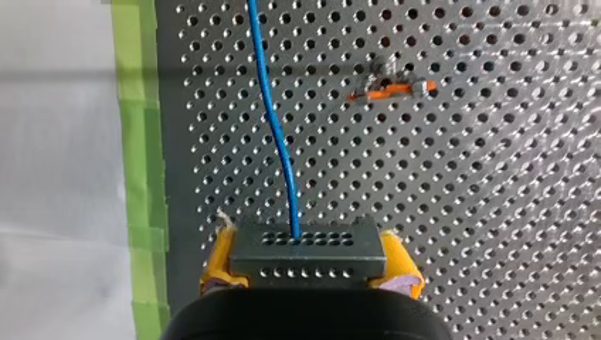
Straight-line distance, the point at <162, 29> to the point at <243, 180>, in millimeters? That's roughly 148 millimeters.
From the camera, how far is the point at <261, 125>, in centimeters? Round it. About 38 centimeters.
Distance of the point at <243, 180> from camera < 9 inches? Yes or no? no
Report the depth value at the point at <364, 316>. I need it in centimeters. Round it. 8 centimeters from the camera.
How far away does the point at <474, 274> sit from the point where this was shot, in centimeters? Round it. Roughly 39 centimeters.
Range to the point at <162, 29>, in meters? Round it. Somewhere near 0.37 meters.
